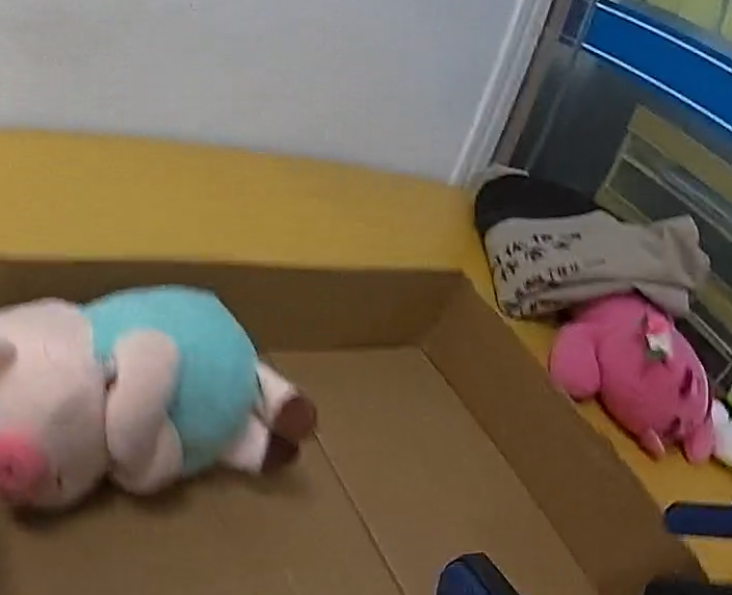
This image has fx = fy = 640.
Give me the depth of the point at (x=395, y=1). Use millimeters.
910 millimeters
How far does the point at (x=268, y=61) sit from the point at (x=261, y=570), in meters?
0.727 meters
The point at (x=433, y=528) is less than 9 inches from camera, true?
No
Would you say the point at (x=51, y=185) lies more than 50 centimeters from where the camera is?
Yes
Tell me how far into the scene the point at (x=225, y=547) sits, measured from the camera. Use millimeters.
322 millimeters
